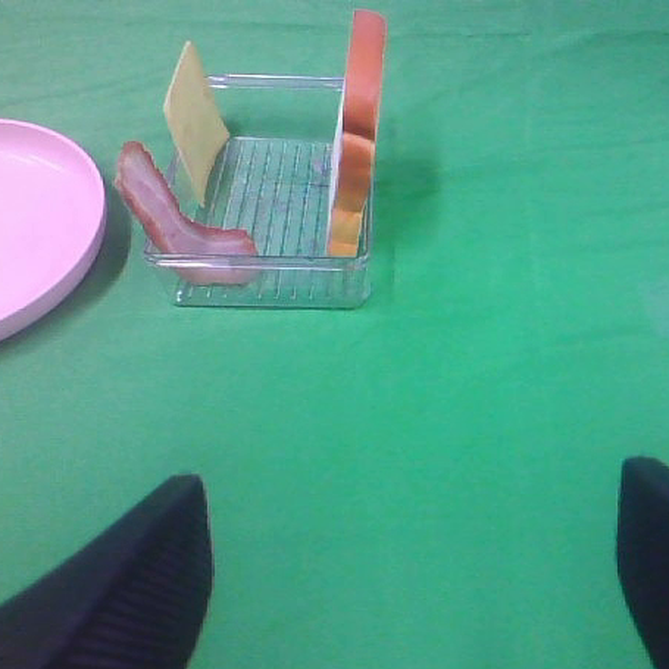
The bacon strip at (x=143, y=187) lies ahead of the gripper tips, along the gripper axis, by 33 centimetres.
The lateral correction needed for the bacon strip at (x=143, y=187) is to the left.
